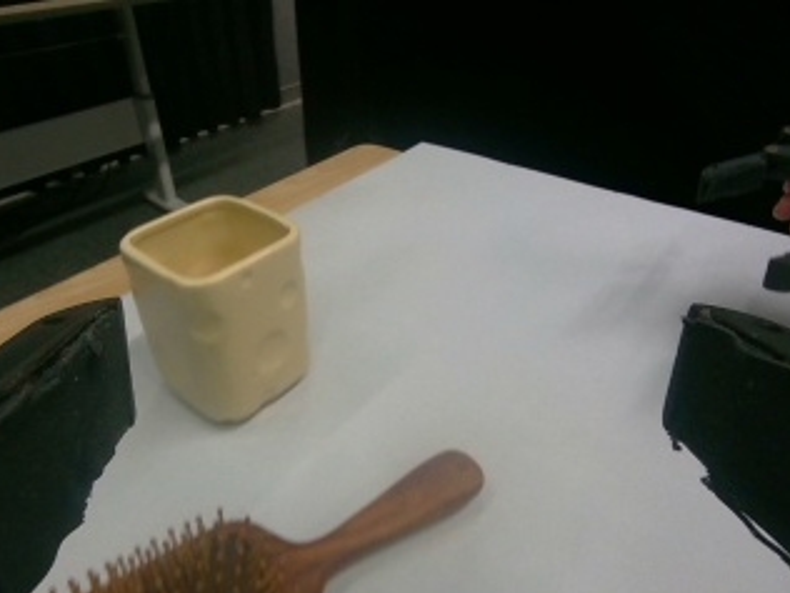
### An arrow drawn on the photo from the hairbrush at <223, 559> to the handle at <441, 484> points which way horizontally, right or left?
Right

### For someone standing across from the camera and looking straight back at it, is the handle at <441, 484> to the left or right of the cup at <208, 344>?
Left

